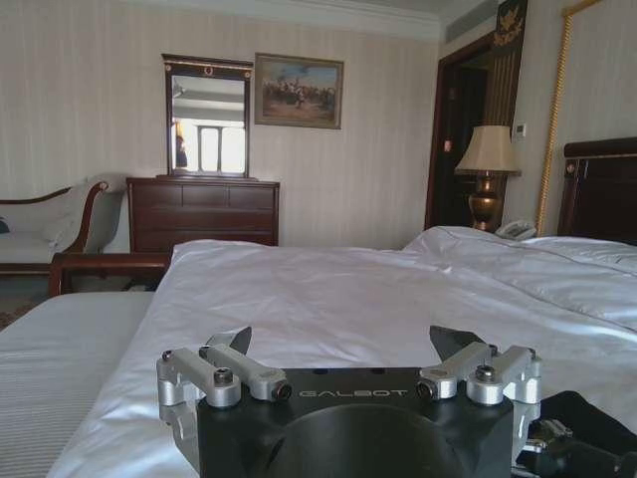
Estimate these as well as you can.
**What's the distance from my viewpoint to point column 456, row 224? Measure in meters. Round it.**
Around 3.9 metres.

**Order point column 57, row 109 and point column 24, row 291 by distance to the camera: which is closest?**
Going with point column 24, row 291.

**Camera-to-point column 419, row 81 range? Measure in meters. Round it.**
Looks like 3.8 metres.

